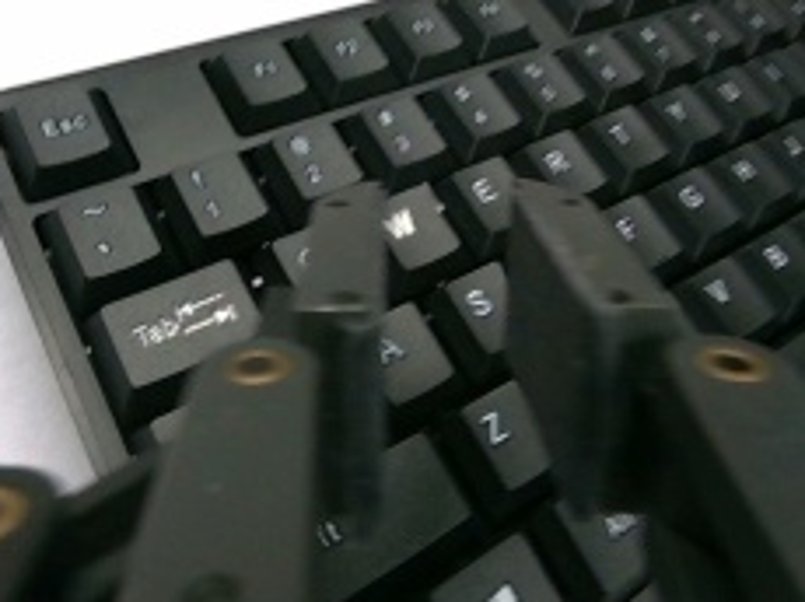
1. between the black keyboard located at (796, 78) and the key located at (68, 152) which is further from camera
I think the black keyboard.
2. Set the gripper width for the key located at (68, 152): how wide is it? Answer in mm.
Somewhere near 16 millimeters.
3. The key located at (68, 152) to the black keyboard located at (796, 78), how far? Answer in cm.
I get 16.8 centimeters.
